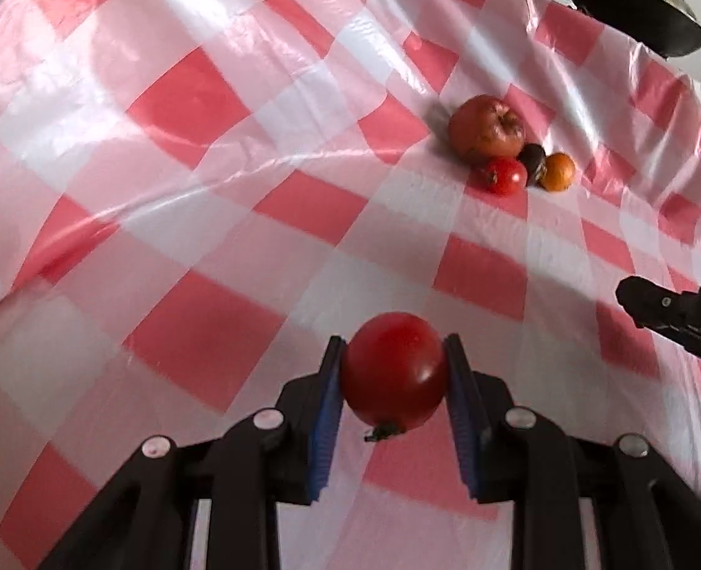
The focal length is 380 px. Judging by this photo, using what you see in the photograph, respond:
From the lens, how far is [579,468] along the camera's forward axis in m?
0.065

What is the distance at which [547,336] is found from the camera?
7.65 inches

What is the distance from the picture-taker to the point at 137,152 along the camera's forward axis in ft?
0.580

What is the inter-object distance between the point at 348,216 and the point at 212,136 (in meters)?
0.098

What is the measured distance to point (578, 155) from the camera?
0.320 metres

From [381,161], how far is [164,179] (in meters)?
0.163

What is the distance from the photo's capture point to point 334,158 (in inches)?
10.49

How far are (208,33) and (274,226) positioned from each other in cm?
11.7

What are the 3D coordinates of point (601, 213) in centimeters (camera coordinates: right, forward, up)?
(25.0, 31.6, 6.9)

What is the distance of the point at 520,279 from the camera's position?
0.730ft

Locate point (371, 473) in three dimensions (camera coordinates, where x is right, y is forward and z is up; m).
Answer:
(0.006, 0.132, -0.072)

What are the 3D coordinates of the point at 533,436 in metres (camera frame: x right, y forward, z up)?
(0.038, 0.070, -0.033)

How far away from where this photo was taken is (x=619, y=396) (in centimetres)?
17.1

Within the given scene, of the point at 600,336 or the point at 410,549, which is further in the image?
the point at 600,336

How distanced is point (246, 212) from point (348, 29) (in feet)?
0.548

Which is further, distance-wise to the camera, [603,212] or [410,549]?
[603,212]

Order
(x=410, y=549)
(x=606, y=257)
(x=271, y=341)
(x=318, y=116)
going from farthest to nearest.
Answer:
1. (x=606, y=257)
2. (x=318, y=116)
3. (x=271, y=341)
4. (x=410, y=549)

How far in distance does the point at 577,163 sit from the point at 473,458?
362mm

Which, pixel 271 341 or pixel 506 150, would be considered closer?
pixel 271 341

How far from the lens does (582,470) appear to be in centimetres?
6.4

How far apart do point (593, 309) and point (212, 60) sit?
0.281 meters

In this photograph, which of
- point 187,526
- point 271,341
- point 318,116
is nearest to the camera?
point 187,526

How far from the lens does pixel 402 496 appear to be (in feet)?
0.417
